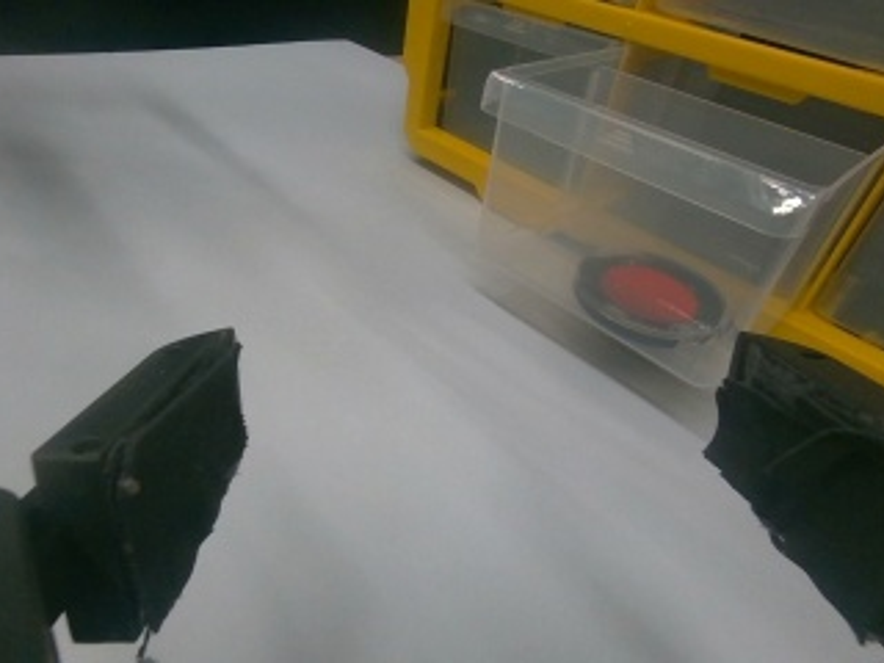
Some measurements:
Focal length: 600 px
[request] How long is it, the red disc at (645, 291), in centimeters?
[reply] I'd guess 3.5 centimeters.
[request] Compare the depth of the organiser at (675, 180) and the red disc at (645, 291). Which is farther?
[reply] It would be the red disc.
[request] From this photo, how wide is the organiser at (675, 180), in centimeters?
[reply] 11.5 centimeters wide.
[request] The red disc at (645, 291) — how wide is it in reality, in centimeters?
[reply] My estimate is 2.0 centimeters.
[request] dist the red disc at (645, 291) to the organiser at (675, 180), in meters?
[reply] Somewhere around 0.048 meters.
